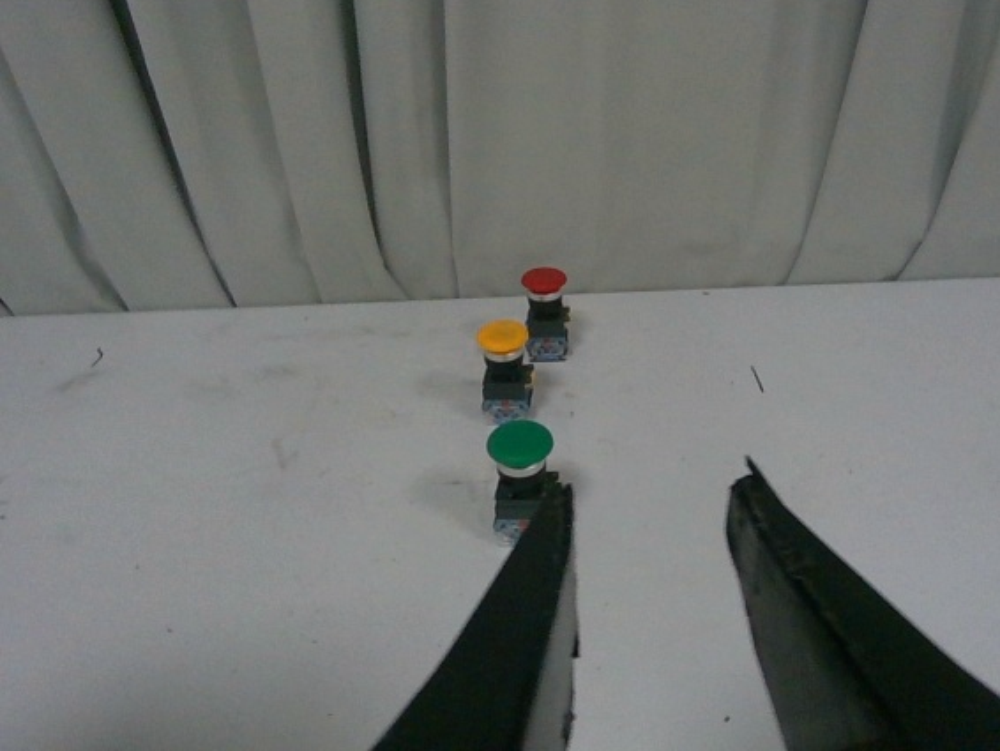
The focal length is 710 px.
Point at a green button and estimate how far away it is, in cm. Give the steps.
Pixel: (520, 442)
Edge pixels: (488, 443), (552, 443)
Apparent size = 552 − 488 = 64 px
Physical size ≈ 3.6 cm
Distance = focal length × physical size / apparent size = 710 × 3.6 / 64 = 39.9 cm
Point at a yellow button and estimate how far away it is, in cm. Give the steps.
Pixel: (500, 336)
Edge pixels: (477, 337), (527, 337)
Apparent size = 527 − 477 = 50 px
Physical size ≈ 3.6 cm
Distance = focal length × physical size / apparent size = 710 × 3.6 / 50 = 51.1 cm
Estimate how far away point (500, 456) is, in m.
0.391
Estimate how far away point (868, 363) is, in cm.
59.8
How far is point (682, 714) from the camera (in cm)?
34.0
